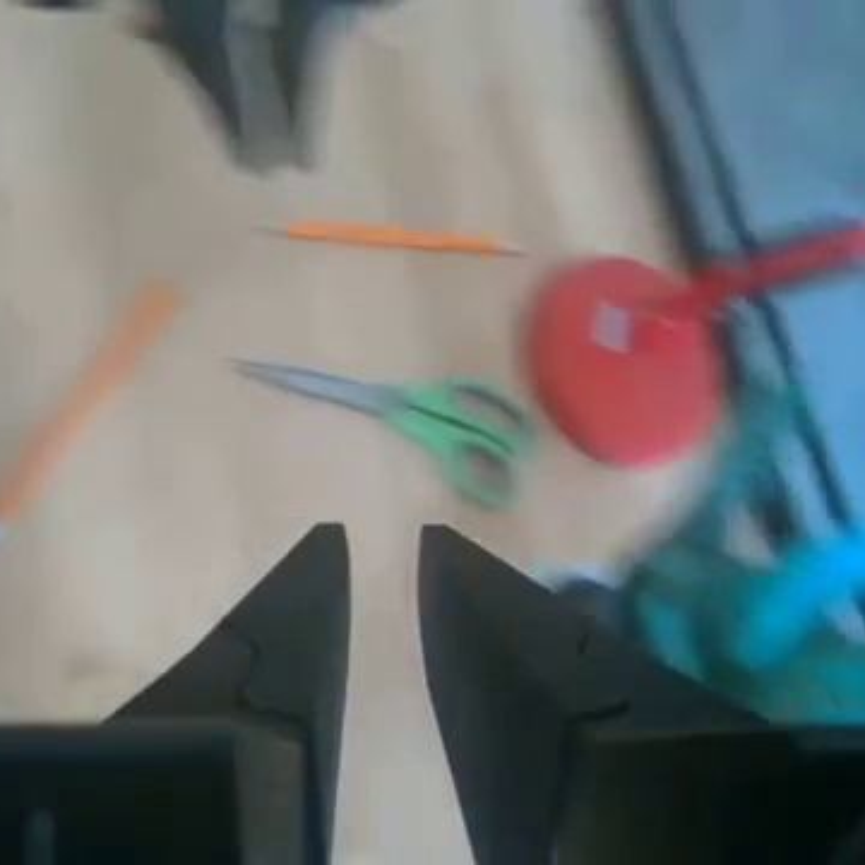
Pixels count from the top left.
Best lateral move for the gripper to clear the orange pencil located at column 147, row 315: right.
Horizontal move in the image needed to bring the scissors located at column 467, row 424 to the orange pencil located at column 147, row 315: left.
